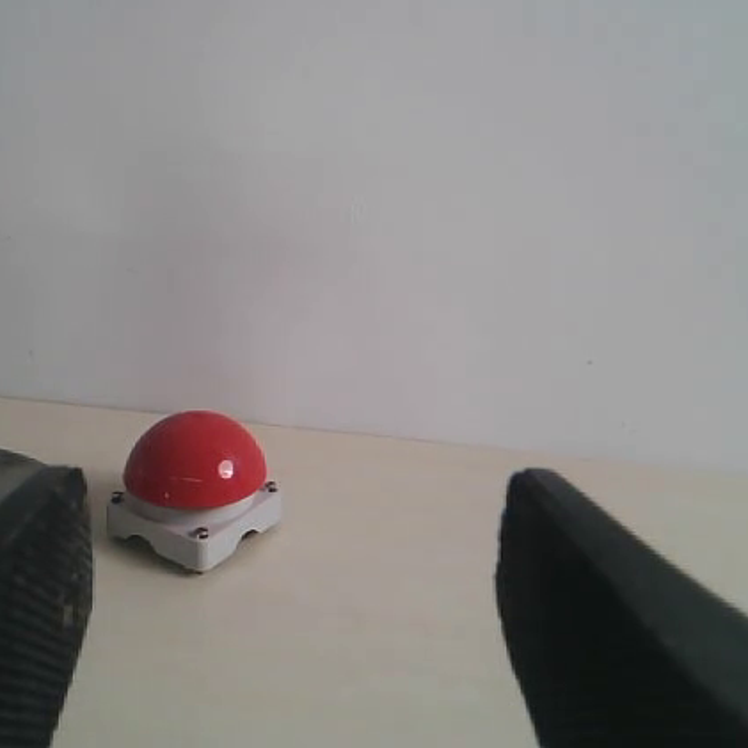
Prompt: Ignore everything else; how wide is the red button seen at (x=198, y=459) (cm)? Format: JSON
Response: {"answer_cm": 8.4}

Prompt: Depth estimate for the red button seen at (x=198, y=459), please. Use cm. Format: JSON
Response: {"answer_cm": 52.7}

